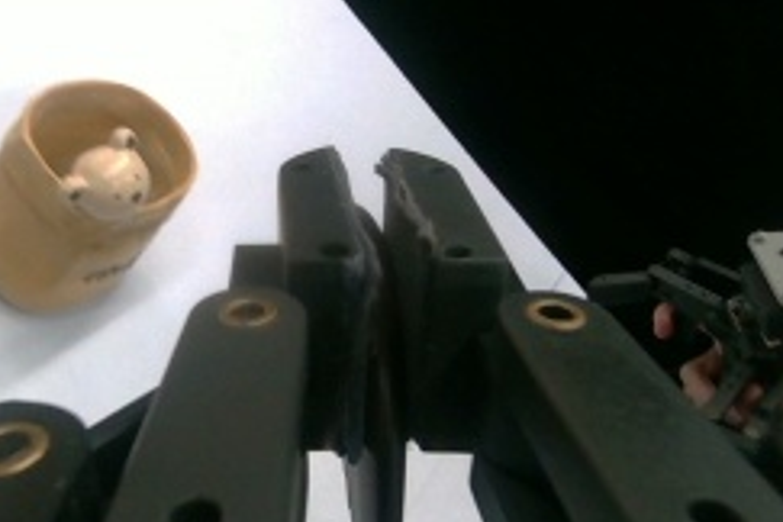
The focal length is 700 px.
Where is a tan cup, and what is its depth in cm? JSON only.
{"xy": [53, 256], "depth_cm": 27.8}
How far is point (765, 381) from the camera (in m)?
0.412
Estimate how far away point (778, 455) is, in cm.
6.0
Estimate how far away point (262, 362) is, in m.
0.072
